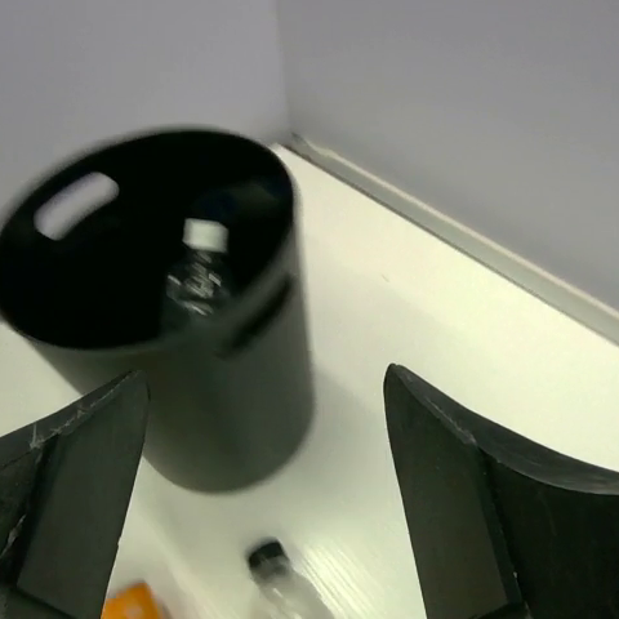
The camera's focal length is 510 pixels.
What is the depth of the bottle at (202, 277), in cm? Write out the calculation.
Real size ≈ 5.2 cm
Edges: (168, 273), (232, 282)
Size in pixels = √((232 − 168)² + (282 − 273)²) = 65 px
Distance = focal length × real size / size in pixels = 510 × 5.2 / 65 = 40.8 cm
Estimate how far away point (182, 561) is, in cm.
42.4
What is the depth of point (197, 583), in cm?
41.2
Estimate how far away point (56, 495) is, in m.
0.09
